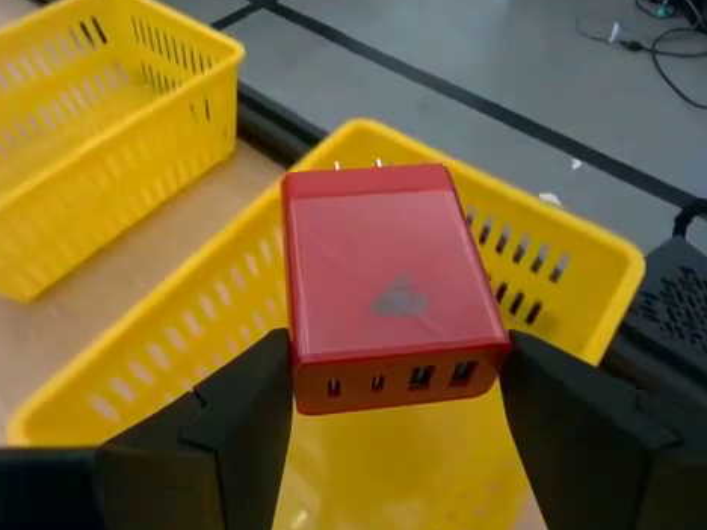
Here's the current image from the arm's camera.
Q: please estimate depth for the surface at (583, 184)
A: About 1415 millimetres.
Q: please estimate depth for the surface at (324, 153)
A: About 180 millimetres.
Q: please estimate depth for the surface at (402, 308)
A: About 104 millimetres.
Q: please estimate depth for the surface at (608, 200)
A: About 1377 millimetres.
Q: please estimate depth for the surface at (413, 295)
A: About 106 millimetres.
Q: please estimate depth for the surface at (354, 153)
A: About 186 millimetres.
